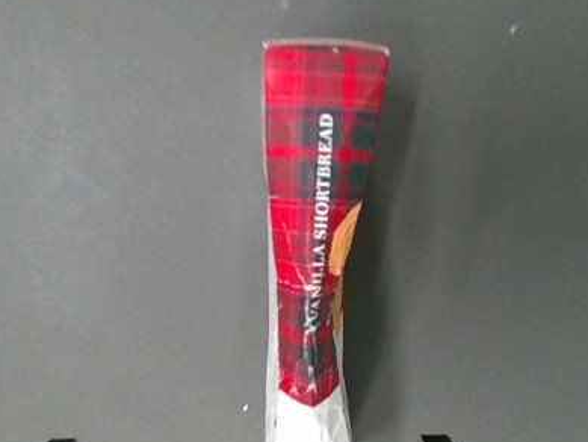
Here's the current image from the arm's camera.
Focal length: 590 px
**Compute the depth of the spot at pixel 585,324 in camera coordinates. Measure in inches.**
About 13.0 in.

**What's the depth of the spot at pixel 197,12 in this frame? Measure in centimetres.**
About 28.3 cm.

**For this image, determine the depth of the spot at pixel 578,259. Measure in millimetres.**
About 322 mm.

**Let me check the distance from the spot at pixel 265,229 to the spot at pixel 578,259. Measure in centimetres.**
About 17.3 cm.

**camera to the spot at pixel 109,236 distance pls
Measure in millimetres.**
About 299 mm.

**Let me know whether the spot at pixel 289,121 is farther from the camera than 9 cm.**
Yes.

